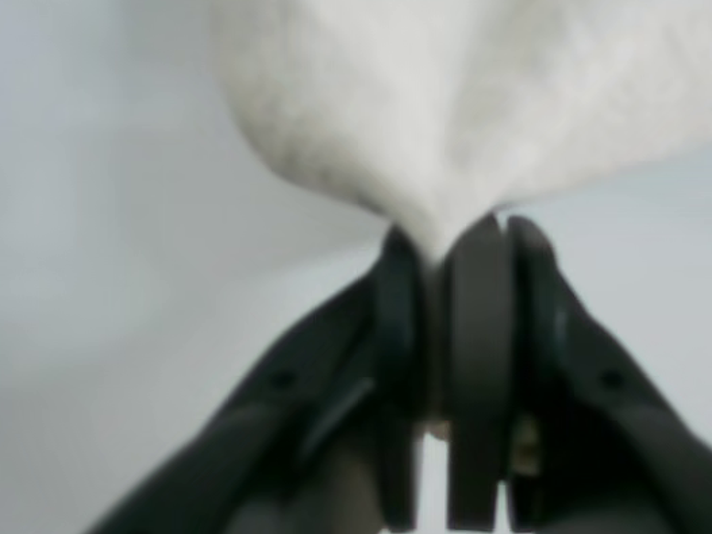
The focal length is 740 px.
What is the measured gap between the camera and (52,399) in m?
0.274

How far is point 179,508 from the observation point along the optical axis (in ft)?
0.223

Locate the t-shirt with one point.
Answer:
(528, 19)

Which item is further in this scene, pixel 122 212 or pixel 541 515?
pixel 122 212

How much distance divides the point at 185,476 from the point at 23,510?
27.6 centimetres

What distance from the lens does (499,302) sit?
0.299 ft

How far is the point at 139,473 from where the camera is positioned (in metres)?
0.272

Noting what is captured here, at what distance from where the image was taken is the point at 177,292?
230 mm

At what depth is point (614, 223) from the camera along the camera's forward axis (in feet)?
0.553

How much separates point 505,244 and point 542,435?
0.026 metres

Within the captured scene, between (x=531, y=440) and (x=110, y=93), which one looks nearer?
(x=531, y=440)

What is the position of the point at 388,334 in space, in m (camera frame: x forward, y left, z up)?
(0.091, -0.004, -0.008)

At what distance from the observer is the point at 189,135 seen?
8.15 inches

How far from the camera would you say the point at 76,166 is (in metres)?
0.227

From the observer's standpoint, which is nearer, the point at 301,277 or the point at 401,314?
the point at 401,314

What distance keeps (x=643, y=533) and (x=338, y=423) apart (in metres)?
0.035

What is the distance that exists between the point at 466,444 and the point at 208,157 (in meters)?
0.138

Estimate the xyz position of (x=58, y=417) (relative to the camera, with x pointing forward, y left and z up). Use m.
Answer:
(0.277, 0.104, -0.054)
